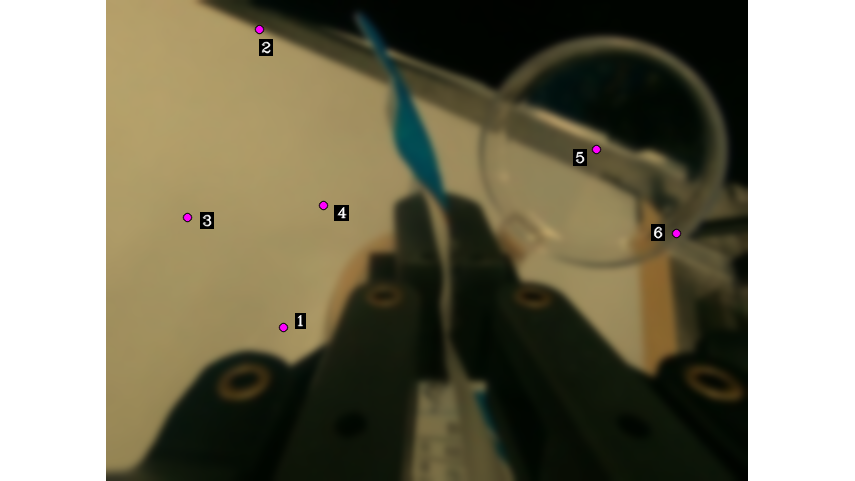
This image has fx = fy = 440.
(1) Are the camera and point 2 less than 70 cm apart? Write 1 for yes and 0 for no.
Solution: 1
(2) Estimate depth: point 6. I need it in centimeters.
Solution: Point 6 lies at roughly 14.5 cm from the camera.
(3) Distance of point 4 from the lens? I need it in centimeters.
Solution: The distance between the lens and point 4 is 28.9 cm.
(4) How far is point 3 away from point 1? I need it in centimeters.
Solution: A string stretched from point 3 to point 1 would measure 9.1 cm.
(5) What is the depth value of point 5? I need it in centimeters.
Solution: Relative to the camera, point 5 sits at a depth of 16.5 cm.
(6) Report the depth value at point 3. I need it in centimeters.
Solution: The distance between the camera and point 3 comes out to 25.3 cm.
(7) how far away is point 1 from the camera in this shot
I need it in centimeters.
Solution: From the viewpoint of this photo, point 1 is 23.6 cm away.
